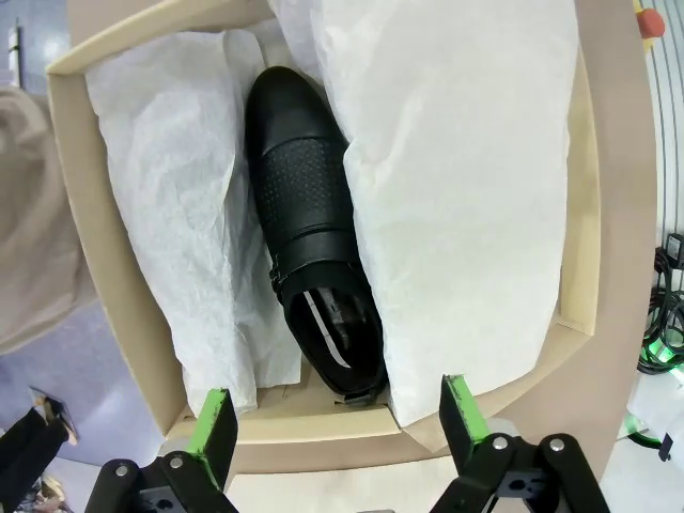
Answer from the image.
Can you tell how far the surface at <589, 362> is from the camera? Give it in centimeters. 32.1 cm
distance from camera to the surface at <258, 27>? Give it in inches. 8.5 in
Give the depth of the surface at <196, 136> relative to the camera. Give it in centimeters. 21.0 cm
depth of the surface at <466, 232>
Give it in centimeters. 19.5 cm
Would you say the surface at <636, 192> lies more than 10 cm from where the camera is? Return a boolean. true
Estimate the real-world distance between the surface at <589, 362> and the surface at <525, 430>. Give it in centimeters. 10.3 cm
